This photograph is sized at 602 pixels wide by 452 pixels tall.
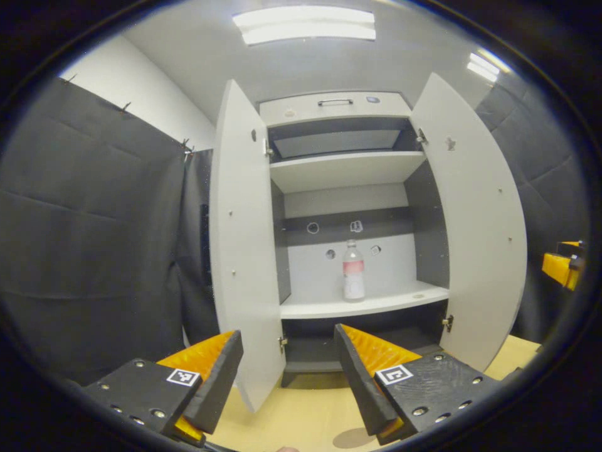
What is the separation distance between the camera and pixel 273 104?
60.2 centimetres

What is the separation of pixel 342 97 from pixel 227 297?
733 millimetres

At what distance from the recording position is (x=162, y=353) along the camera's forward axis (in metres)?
0.615

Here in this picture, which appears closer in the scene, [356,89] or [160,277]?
[356,89]

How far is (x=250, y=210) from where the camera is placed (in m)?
0.392

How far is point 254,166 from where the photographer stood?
44.6cm

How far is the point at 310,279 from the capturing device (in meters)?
0.751

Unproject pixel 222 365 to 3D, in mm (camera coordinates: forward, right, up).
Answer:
(88, -46, -97)

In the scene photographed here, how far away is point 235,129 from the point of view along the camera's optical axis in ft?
1.149

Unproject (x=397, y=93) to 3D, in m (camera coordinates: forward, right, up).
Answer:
(0.513, 0.367, 0.545)

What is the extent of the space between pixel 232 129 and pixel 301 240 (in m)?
0.541

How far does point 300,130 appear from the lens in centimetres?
61.0

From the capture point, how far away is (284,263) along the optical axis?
683mm

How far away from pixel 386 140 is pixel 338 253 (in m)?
0.538

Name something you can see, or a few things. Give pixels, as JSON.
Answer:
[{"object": "clear bottle", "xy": [354, 271]}]

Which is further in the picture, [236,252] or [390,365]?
[236,252]

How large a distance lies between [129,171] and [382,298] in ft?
4.226

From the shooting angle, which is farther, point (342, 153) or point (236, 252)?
point (342, 153)
